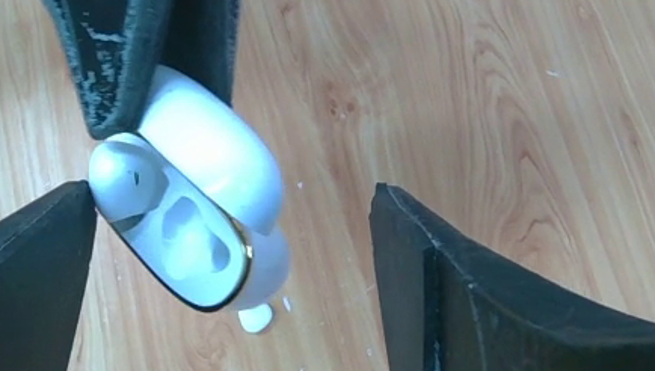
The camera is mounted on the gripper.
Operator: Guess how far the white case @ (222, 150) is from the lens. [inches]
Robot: I'd say 4.8 inches.
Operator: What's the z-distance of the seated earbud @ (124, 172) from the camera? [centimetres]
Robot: 13.8 centimetres, roughly.
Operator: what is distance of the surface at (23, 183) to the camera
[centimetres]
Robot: About 38.5 centimetres from the camera.
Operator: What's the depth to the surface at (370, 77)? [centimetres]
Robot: I'd estimate 41.3 centimetres.
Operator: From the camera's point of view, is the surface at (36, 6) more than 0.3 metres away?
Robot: Yes
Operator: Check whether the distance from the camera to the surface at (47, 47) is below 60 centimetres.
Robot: Yes
